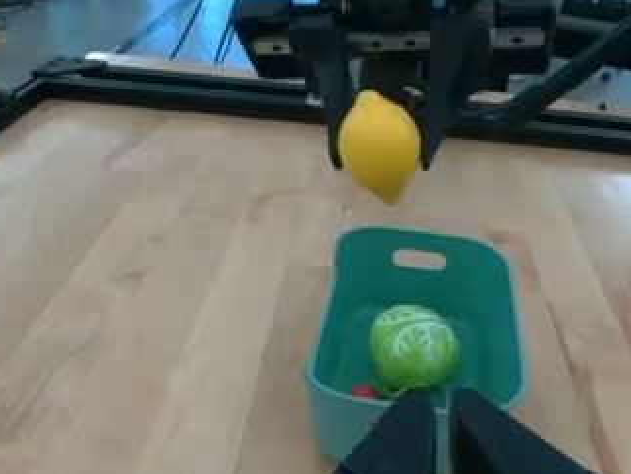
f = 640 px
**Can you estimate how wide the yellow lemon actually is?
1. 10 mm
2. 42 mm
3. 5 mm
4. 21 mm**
2

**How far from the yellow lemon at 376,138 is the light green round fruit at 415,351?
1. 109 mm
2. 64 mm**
1

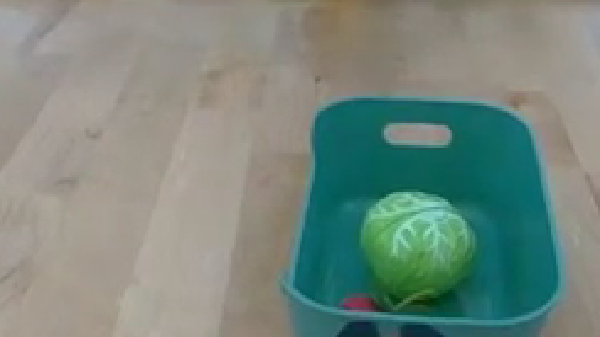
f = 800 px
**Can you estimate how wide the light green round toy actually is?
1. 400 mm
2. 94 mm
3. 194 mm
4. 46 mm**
4

